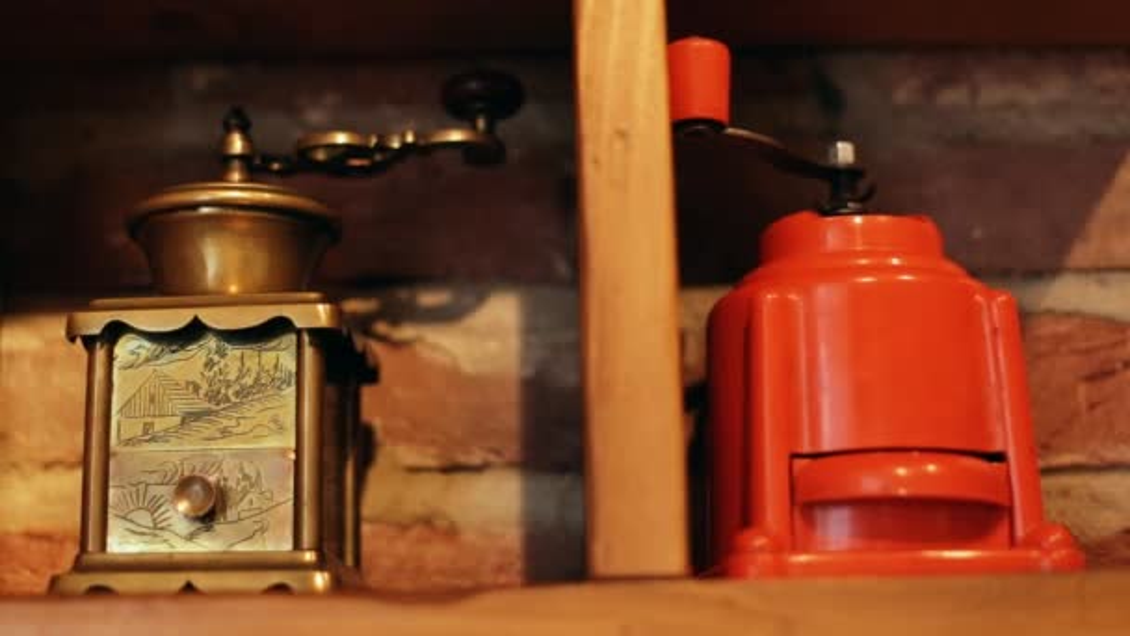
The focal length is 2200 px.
The red coffee grinder at (859, 387) sits 74.0 centimeters from the camera.
The camera is separated from the brass grinder dome lid at (235, 201) by 80.1 centimeters.
Along the camera's viewing axis, the antique brass coffee grinder at (240, 374) is 78.4 centimeters out.
The estimated depth of the surface at (6, 439) from the camera is 89.2 centimeters.
Seen from the camera, the surface at (249, 354) lies at a depth of 78.6 centimeters.
For the surface at (216, 28) versus the brass grinder base, closer to the camera is the brass grinder base.
The brass grinder base at (203, 579) lies at a distance from the brass grinder dome lid at (235, 201) of about 13.9 centimeters.
Along the camera's viewing axis, the surface at (714, 103) is 79.1 centimeters out.
